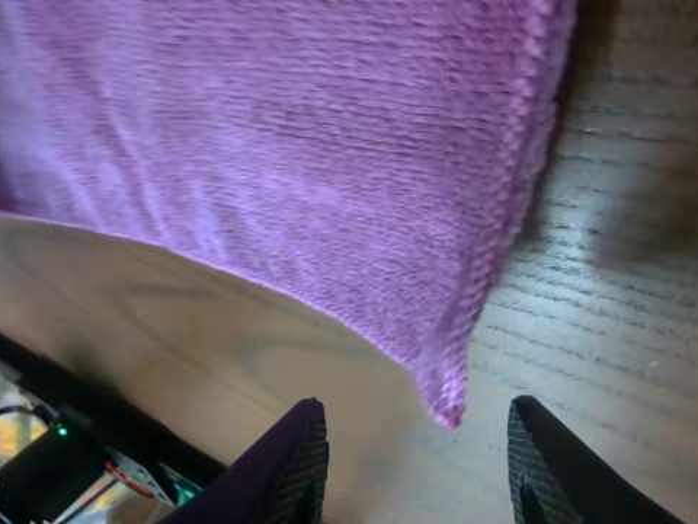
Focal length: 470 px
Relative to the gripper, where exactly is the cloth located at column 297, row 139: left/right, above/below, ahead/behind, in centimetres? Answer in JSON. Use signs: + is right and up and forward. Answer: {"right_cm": -2.8, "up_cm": 5.0, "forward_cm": 4.6}
